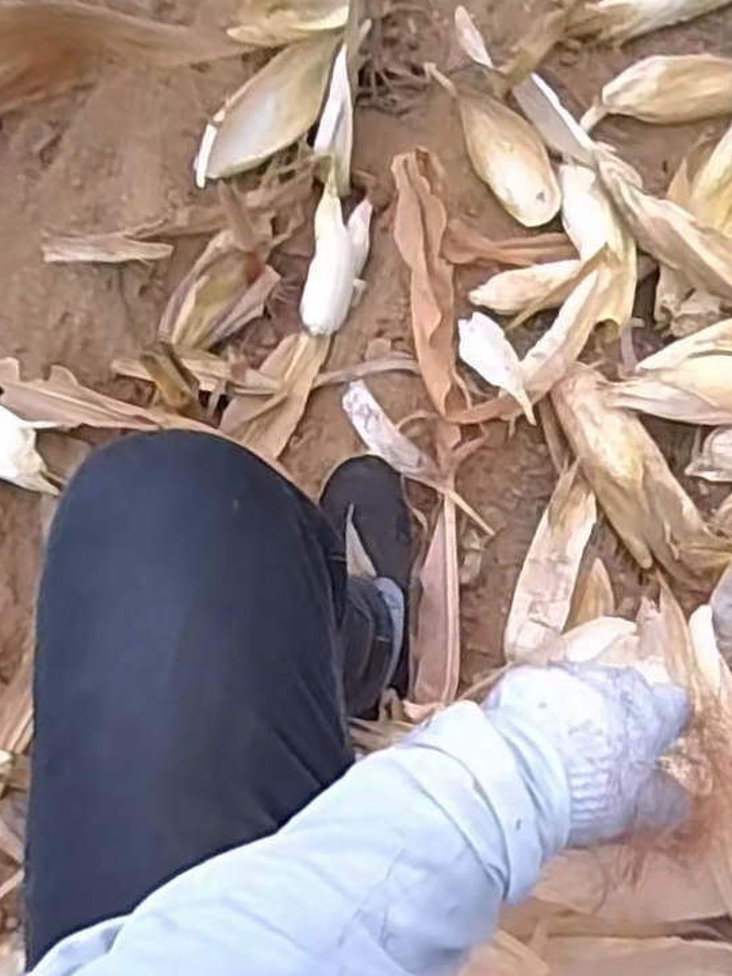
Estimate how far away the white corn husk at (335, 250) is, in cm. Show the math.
Edge pixels: (334, 186), (309, 334)
True size ~ 16.4 cm
Size in the image = sqrt((334 - 309)**2 + (334 - 186)**2) = 150 px
Focal length ~ 980 px
Distance from the camera = focal length * true size / size in the image = 980 * 16.4 / 150 = 107.1 cm
